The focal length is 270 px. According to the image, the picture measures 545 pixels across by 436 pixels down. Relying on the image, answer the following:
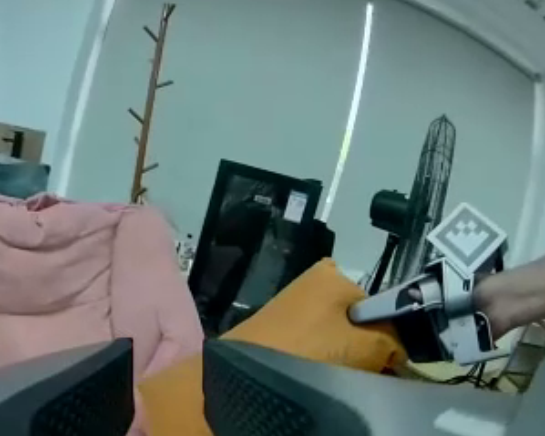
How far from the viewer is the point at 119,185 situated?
1.534 meters

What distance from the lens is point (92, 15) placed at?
1.212 metres

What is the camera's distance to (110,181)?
1.517m

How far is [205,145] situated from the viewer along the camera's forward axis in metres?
1.620

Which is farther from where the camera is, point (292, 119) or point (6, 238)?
point (292, 119)

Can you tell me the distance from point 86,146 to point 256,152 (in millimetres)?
1105

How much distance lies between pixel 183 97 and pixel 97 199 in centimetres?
87.1

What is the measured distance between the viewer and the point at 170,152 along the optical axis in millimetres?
1579

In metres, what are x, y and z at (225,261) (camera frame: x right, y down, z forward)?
(-0.169, 0.164, 1.017)

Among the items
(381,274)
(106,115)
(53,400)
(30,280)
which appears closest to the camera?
(53,400)

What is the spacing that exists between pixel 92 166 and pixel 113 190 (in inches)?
8.83

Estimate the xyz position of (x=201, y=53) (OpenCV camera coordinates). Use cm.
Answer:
(-38.0, -103.7, 154.1)

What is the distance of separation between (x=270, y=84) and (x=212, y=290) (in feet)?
4.241

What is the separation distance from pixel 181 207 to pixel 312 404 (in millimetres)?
1672

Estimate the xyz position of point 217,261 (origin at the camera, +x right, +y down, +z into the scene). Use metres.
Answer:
(-0.196, 0.164, 1.011)

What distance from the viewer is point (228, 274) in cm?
102.8

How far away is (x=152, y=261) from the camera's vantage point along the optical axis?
0.575 metres

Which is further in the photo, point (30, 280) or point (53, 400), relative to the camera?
point (30, 280)

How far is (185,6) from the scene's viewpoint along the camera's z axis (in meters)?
1.476

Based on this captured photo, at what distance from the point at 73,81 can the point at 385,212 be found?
1.812m

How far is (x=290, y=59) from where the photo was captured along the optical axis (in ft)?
5.463

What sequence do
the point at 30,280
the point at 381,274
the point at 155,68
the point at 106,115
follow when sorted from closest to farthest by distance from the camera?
the point at 30,280
the point at 155,68
the point at 381,274
the point at 106,115

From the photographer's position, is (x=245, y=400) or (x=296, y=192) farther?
(x=296, y=192)
